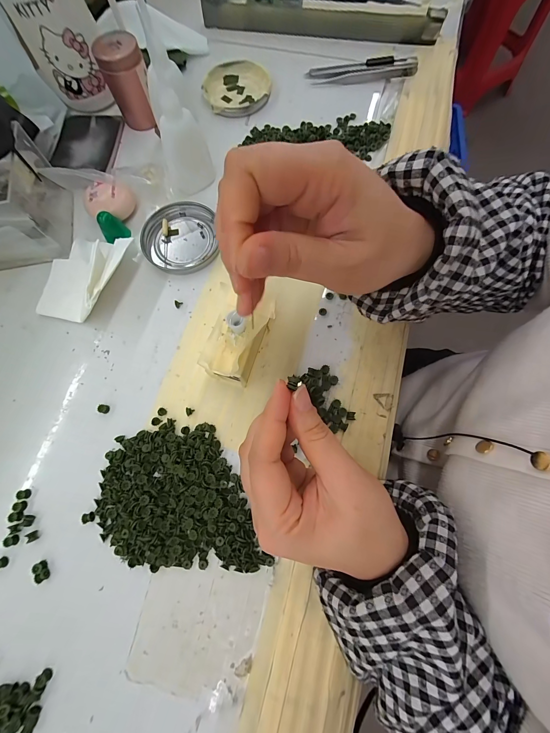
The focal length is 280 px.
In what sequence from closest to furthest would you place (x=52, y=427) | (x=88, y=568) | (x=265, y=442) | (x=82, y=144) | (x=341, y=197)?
(x=341, y=197) → (x=265, y=442) → (x=88, y=568) → (x=52, y=427) → (x=82, y=144)

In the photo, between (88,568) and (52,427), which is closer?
(88,568)

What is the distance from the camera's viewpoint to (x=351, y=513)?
14.8 cm

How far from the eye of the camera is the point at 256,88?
348mm

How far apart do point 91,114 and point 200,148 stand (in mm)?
184

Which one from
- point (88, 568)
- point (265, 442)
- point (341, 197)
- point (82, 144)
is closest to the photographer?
point (341, 197)

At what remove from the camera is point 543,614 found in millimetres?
141

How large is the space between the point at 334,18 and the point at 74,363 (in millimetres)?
503

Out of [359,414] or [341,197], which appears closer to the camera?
[341,197]

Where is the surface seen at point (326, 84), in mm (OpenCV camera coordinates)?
(62, -339, 343)

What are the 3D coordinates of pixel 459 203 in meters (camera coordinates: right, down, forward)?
(0.095, -0.084, 0.147)

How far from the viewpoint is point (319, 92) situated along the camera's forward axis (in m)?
0.34

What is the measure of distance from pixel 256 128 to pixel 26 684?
0.53m

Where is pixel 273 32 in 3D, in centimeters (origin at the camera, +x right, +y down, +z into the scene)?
(-0.2, -43.7, 37.3)

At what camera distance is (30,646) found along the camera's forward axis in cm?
20.4

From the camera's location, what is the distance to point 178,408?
0.24m

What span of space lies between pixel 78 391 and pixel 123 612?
0.573ft

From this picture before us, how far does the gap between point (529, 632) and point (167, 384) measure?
0.909ft

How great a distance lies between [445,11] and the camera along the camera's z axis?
0.36 meters

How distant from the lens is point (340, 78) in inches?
13.42

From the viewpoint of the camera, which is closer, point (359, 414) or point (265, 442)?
point (265, 442)

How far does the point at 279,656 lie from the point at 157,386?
215 millimetres

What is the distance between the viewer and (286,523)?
0.467ft
